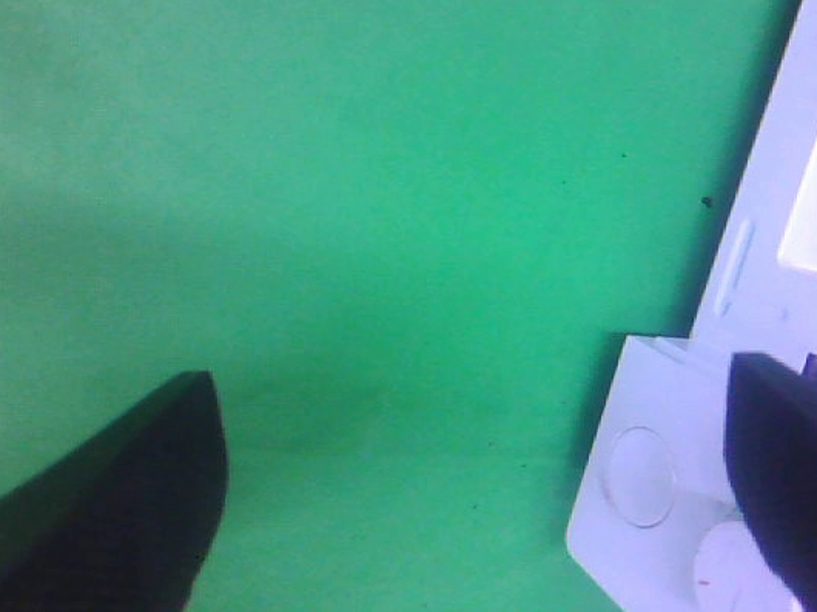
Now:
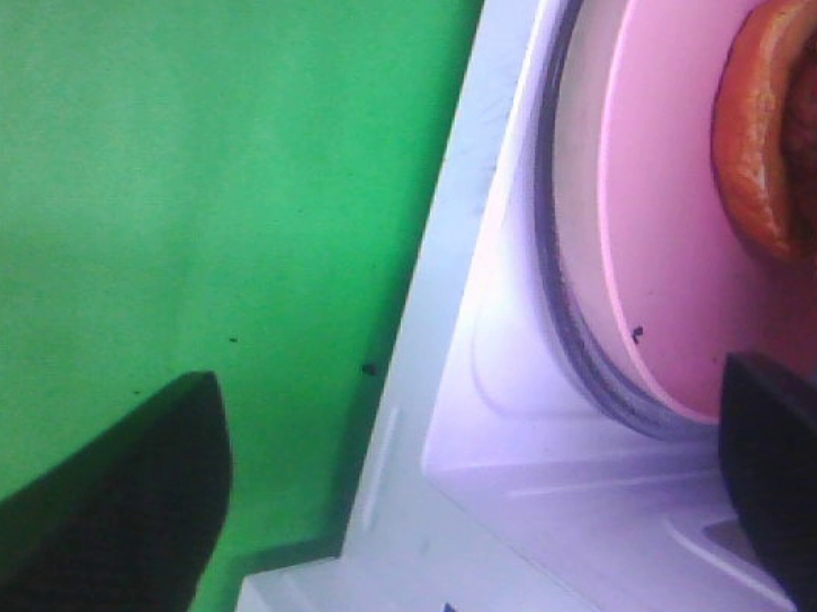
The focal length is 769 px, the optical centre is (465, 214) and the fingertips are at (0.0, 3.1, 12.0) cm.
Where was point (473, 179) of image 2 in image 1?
out of view
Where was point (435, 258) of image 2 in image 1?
[789, 99]
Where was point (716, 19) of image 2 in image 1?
out of view
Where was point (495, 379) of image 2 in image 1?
out of view
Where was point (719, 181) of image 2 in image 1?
out of view
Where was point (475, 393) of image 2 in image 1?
out of view
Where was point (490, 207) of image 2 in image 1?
out of view
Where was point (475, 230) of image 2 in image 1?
out of view
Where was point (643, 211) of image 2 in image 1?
out of view
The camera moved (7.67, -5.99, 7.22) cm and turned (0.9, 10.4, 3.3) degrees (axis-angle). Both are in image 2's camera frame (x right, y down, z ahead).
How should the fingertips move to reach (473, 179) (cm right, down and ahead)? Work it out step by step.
In image 1: out of view, so can't triangulate
Estimated depth ≈ 24.4 cm
Right of the camera = (x - centre x) · depth / focal length = (473 - 465) · 24.4 / 769 = 0.3 cm
Down from the camera = (y - centre y) · depth / focal length = (179 - 214) · 24.4 / 769 = -1.1 cm
From the fingertips = (right, down, depth) - fingertips = (0.3, -1.1, 24.4) - (0.0, 3.1, 12.0) = (0.3, -4.2, 12.4) cm
Between the fingers? no
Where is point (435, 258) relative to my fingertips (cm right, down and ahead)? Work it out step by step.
In image 1: (789, 99)
Lens distortion: small
Without the rotation = (789, 99) rotated by (-0.9, -10.4, -3.3) degrees = (628, 104)
Parallax in x = 628 - 435 = 193 px
Pixels from centre = 628 - 465 = 163 px
Depth = (focal length · move right - pixels from centre · move ahead) / parallax = (769 · 7.67 - 163 · 7.22) / 193 = (5898.23 - 1176.86) / 193 = 4721.37 / 193 = 24.5 cm
Right of the camera = (x - centre x) · depth / focal length = (435 - 465) · 24.5 / 769 = -1.0 cm
Down from the camera = (y - centre y) · depth / focal length = (258 - 214) · 24.5 / 769 = 1.4 cm
From the fingertips = (right, down, depth) - fingertips = (-1.0, 1.4, 24.5) - (0.0, 3.1, 12.0) = (-1.0, -1.7, 12.5) cm
Between the fingers? no
